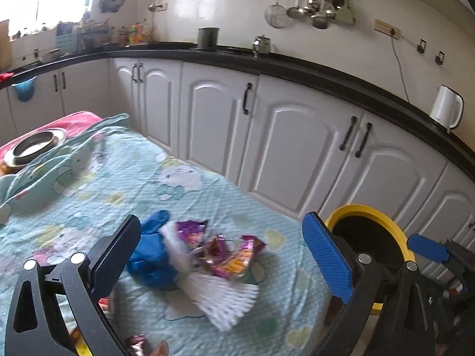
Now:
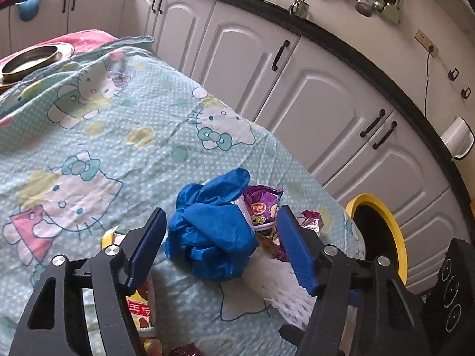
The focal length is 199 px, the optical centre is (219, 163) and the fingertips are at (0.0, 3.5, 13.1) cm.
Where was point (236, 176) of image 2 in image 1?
[158, 215]
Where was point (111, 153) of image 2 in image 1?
[96, 211]
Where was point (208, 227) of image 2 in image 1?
[140, 247]
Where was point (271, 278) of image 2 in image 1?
[196, 287]
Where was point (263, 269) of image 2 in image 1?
[191, 281]
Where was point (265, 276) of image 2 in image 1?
[192, 286]
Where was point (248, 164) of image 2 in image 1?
[195, 206]
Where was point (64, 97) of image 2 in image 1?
[62, 175]
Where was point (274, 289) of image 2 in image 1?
[198, 295]
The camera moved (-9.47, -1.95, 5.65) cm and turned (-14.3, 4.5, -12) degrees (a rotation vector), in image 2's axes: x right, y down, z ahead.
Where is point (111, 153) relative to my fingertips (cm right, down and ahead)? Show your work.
Match in image 1: (96, 211)
Lens distortion: too large to triangulate
Estimated depth ≈ 17.6 cm
Right of the camera ≈ -10.6 cm
Down from the camera ≈ -1.0 cm
From the fingertips = (right, down, depth) − fingertips = (-10.6, -1.0, 17.6) − (0.0, 3.5, 13.1) = (-10.6, -4.5, 4.5) cm
Between the fingers? no
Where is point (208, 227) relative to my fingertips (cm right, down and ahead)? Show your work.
Match in image 1: (140, 247)
Lens distortion: too large to triangulate
Estimated depth ≈ 11.5 cm
Right of the camera = (x − centre x) × depth / focal length = (208 − 219) × 11.5 / 199 = -0.6 cm
Down from the camera = (y − centre y) × depth / focal length = (227 − 163) × 11.5 / 199 = 3.7 cm
From the fingertips = (right, down, depth) − fingertips = (-0.6, 3.7, 11.5) − (0.0, 3.5, 13.1) = (-0.6, 0.2, -1.6) cm
Between the fingers? yes
